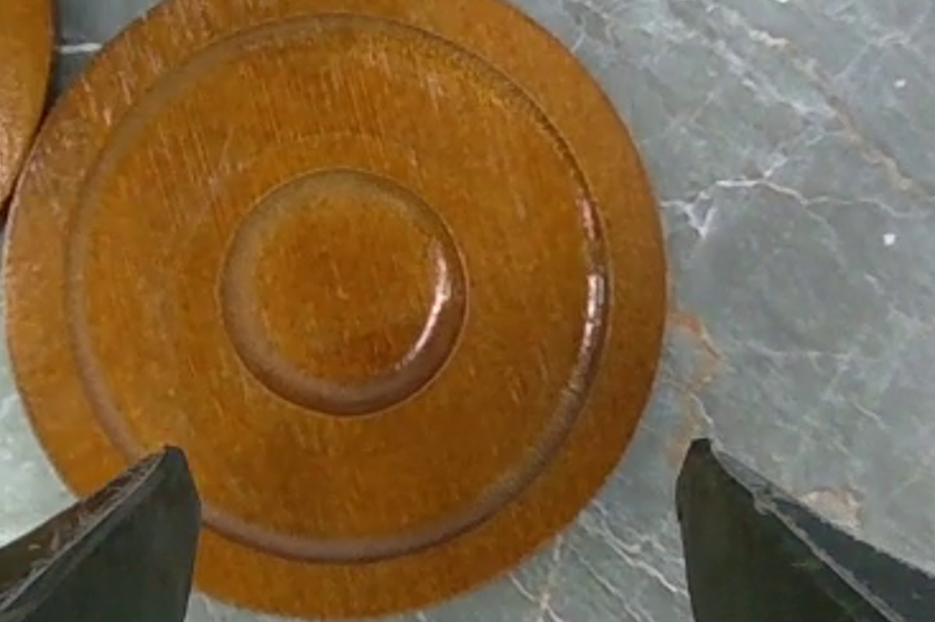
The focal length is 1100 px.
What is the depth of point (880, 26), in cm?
20.7
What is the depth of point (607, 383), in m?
0.194
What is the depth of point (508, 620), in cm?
20.3
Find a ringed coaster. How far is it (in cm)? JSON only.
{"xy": [337, 233], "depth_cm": 18.4}
